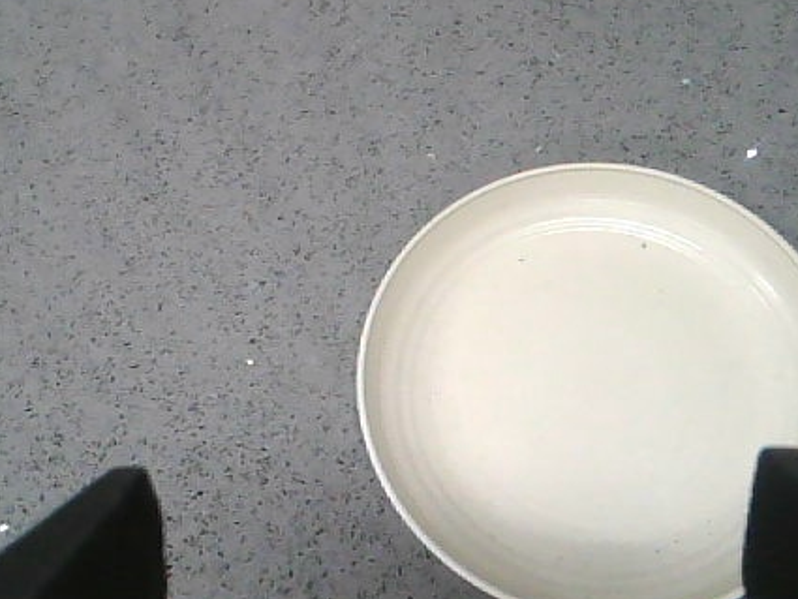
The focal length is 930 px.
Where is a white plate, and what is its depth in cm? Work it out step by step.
Position in the image: (592, 342)
Endpoints: (451, 568), (746, 210)
Apparent size = √((746 − 451)² + (568 − 210)²) = 464 px
Physical size ≈ 19.2 cm
Distance = focal length × physical size ÷ apparent size = 930 × 19.2 ÷ 464 = 38.5 cm
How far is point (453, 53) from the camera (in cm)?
48.4
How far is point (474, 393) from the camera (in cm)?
38.6
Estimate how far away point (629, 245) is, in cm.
41.1
